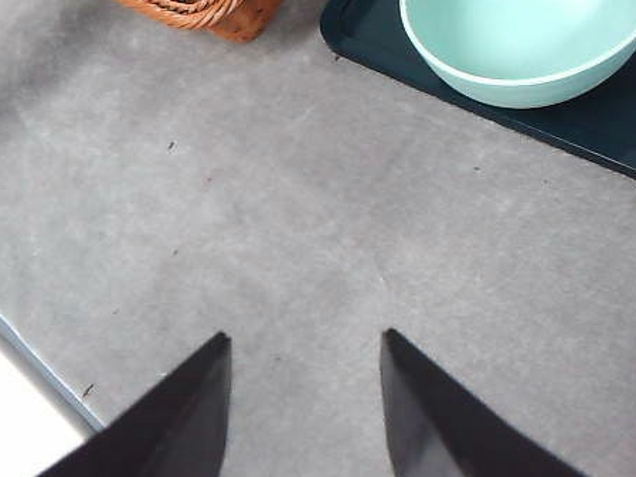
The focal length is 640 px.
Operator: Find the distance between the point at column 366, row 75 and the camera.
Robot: About 380 mm
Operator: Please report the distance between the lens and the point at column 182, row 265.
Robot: About 375 mm
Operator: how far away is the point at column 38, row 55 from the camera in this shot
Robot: About 493 mm
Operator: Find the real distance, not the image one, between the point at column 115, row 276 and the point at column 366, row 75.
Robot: About 195 mm
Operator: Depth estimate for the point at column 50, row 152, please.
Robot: About 449 mm
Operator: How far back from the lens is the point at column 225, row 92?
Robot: About 412 mm
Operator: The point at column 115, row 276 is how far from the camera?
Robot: About 389 mm
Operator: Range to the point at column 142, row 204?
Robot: About 402 mm
